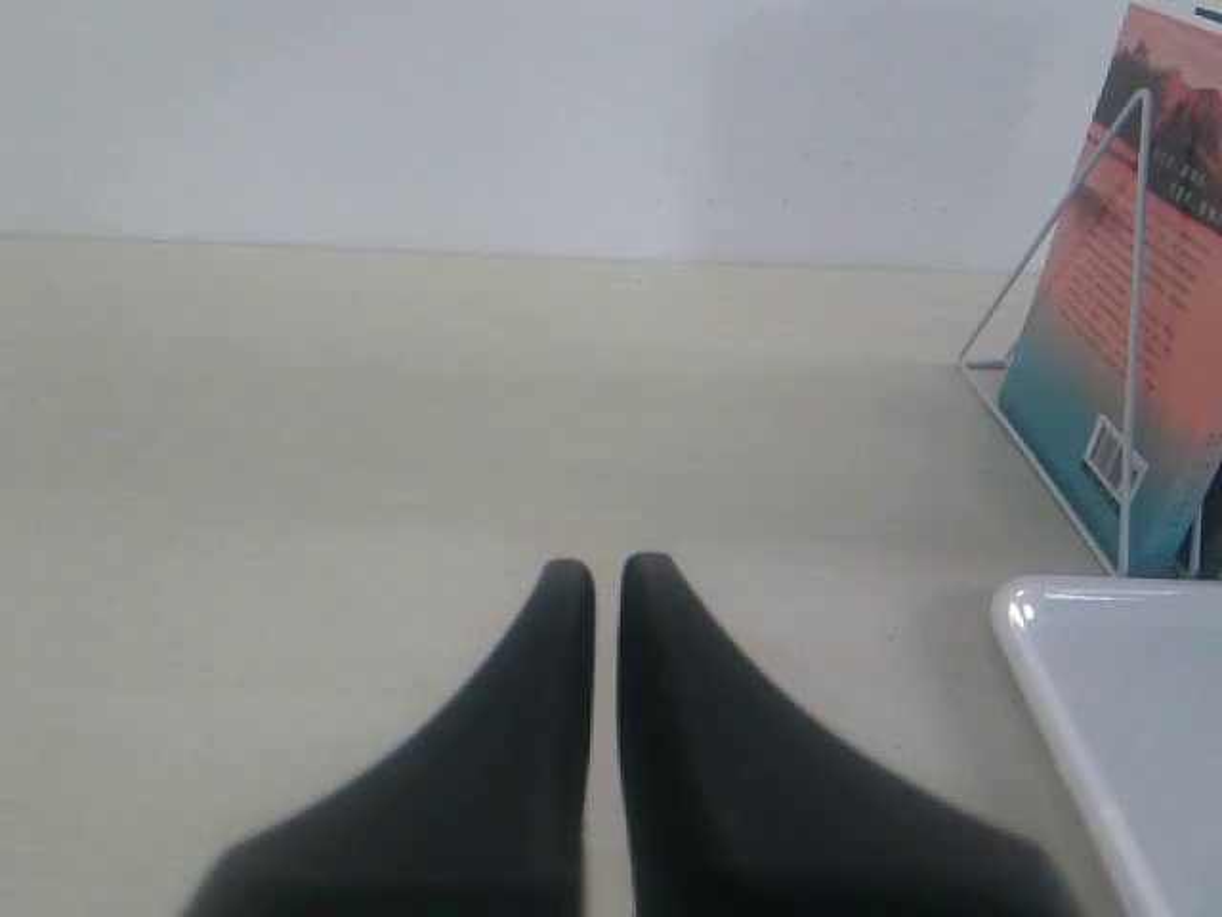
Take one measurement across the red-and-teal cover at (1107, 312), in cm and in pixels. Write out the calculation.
Real size ~ 22.7 cm
Opposite edges: (1107, 69), (1107, 564)
Size in pixels = 564 - 69 = 495 px
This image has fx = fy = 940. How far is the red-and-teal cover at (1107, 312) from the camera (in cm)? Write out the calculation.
Depth = focal length * real size / size in pixels = 940 * 22.7 / 495 = 43.1 cm
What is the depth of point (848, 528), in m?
0.442
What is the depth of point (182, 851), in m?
0.299
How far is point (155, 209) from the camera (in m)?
0.669
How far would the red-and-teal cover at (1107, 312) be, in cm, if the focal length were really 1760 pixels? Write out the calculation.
Depth = focal length * real size / size in pixels = 1760 * 22.7 / 495 = 80.7 cm
